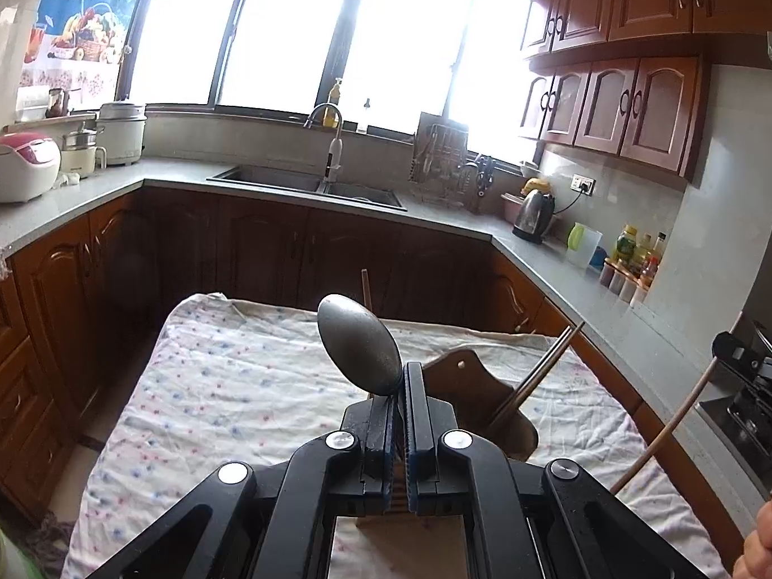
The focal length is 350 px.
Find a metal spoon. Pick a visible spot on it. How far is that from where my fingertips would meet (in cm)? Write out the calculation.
Where the fingertips would meet: pixel (394, 375), depth: about 13.1 cm
Metal spoon: pixel (359, 346), depth: about 10.1 cm
Forward = object depth - fingertip depth = 10.1 - 13.1 = -3.0 cm
Right of the fingertips: about -1.0 cm
Down from the fingertips: about -1.7 cm
Total distance = sqrt(forward^2 + right^2 + down^2) = sqrt((-3.0)^2 + (-1.0)^2 + (-1.7)^2) = 3.6 cm
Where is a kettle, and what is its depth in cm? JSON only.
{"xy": [534, 217], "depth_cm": 140.4}
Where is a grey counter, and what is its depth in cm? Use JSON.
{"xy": [598, 299], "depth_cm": 95.6}
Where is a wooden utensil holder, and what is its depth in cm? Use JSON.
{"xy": [468, 383], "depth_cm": 29.9}
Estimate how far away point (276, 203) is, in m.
1.19
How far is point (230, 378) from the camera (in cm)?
42.1
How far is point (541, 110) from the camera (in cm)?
149.1
